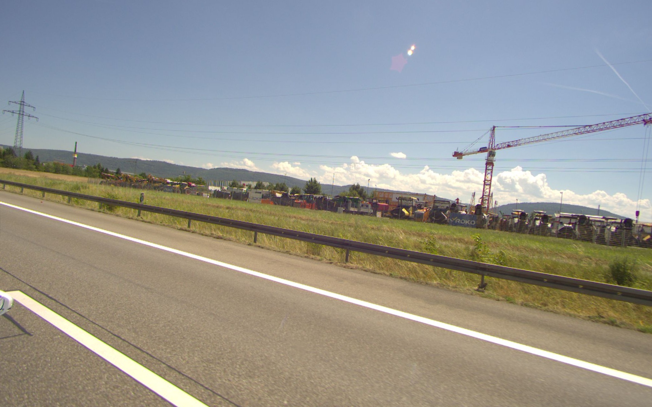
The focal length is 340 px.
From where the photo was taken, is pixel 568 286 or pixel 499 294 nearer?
pixel 568 286

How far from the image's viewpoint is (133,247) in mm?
8659

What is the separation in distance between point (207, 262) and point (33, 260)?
3.26m

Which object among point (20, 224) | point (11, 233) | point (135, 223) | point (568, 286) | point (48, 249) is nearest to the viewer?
point (48, 249)

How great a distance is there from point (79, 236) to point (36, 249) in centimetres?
243

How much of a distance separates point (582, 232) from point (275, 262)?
45.6m

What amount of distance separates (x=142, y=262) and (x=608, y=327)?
948 cm

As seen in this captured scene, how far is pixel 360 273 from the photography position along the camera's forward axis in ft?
29.6

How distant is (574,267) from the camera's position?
1092 centimetres

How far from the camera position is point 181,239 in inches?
443

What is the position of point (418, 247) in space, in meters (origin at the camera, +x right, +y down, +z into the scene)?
(3.65, 1.34, 13.38)

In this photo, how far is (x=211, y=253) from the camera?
364 inches

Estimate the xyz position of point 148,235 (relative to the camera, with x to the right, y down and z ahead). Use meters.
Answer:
(-6.03, 0.73, 11.32)

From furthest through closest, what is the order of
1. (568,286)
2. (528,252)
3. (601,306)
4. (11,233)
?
1. (528,252)
2. (601,306)
3. (11,233)
4. (568,286)

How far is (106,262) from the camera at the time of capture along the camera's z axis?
6623mm

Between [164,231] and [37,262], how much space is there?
23.4 ft

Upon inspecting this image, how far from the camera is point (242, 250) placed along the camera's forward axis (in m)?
10.7

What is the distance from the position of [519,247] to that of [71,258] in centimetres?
1610

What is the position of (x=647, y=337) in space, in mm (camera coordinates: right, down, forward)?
(5917, 2216, 6191)

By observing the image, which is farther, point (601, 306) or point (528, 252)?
point (528, 252)

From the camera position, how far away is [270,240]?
15758 mm

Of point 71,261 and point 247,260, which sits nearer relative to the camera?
point 71,261

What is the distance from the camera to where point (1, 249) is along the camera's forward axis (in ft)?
21.2
